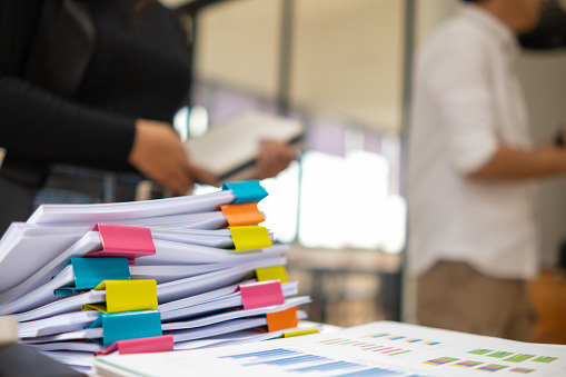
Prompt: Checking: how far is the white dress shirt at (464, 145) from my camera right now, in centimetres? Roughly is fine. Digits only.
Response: 201

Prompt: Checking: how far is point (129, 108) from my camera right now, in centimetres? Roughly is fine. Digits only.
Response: 153

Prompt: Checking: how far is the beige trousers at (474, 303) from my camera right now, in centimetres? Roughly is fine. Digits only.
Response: 207

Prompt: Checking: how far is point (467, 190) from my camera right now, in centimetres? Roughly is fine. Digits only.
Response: 212

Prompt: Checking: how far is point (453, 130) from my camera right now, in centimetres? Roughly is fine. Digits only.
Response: 204

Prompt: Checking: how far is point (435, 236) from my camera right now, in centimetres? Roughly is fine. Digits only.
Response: 219

